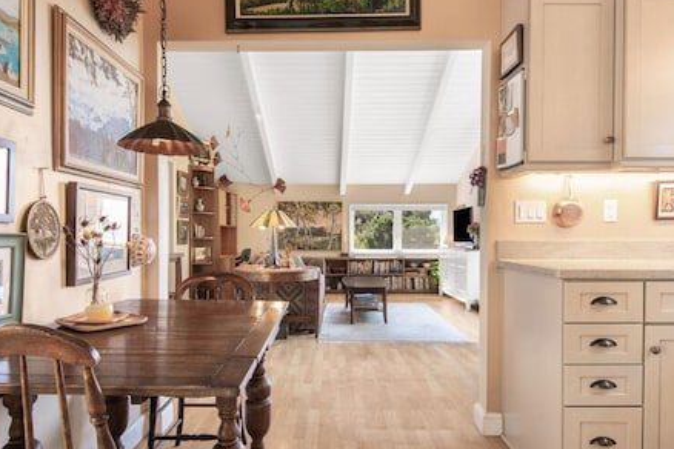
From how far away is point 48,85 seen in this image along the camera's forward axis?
1.80 m

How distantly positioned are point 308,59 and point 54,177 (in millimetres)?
3927

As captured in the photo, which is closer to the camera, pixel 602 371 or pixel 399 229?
pixel 602 371

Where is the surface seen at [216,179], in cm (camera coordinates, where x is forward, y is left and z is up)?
(732, 195, 73)

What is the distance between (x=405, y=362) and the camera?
3.94 metres

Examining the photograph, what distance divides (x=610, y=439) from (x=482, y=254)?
1.10 metres

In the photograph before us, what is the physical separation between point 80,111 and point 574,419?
8.23 ft

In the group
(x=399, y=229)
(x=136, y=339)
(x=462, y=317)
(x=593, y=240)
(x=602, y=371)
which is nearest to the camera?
(x=136, y=339)

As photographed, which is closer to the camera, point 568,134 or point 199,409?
point 568,134

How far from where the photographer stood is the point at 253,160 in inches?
307

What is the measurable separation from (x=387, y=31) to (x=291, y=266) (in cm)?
316

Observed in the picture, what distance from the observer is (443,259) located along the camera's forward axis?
25.9 feet

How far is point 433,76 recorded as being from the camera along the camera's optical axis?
5478mm

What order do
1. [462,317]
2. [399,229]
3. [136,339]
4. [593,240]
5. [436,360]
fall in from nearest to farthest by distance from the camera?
[136,339] < [593,240] < [436,360] < [462,317] < [399,229]

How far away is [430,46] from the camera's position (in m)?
2.59

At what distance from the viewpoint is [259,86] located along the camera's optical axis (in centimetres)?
580

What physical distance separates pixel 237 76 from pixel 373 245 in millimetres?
4504

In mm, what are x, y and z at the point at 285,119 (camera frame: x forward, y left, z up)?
(6571, 738, 1544)

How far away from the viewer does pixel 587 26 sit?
2.11 metres

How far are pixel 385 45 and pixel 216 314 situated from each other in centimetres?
176

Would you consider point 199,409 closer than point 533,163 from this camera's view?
No

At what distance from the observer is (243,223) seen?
8.88 metres

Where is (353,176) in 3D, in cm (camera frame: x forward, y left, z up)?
(842, -33, 92)
